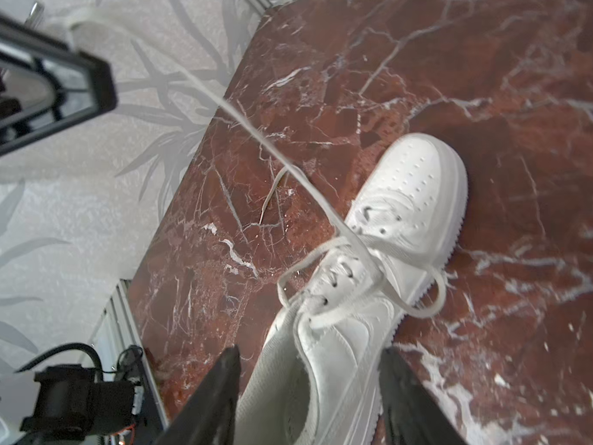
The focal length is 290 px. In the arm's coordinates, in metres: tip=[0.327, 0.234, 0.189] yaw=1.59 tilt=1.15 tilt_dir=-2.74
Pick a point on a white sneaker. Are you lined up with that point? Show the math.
White sneaker: at (351, 331)
Spot straight below the gripper: (461, 371)
Offset right in the picture ≈ -0.043 m
Offset up in the picture ≈ 0.022 m
Picture right, in the arm's axes = (cos(yaw), sin(yaw)) = (cos(1.59), sin(1.59)) = (-0.019, 1.000)
Picture up, in the arm's axes = (-sin(yaw), cos(yaw)) = (-1.000, -0.019)
Move = offset right * picture right + offset up * picture up = -0.043 * (-0.019, 1.000) + 0.022 * (-1.000, -0.019) = (-0.021, -0.043) m
Target = tip + move = (0.327, 0.234) + (-0.021, -0.043) = (0.306, 0.191) m
Length of the move = sqrt((-0.021)^2 + (-0.043)^2) = 0.048 m
Lined up (within 0.02 m)? 0.048 >= 0.02, so no
